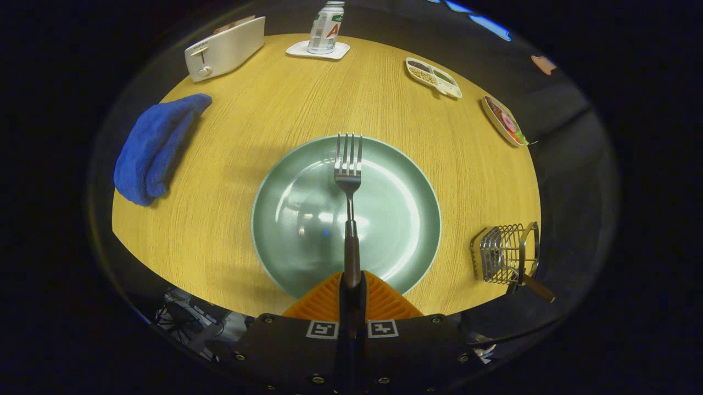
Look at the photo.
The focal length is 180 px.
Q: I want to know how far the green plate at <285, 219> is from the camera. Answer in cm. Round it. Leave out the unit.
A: 17
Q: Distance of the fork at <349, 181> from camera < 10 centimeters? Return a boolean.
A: false
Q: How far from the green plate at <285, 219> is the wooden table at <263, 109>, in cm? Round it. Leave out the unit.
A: 18
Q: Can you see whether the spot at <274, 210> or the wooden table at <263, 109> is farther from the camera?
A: wooden table at <263, 109>
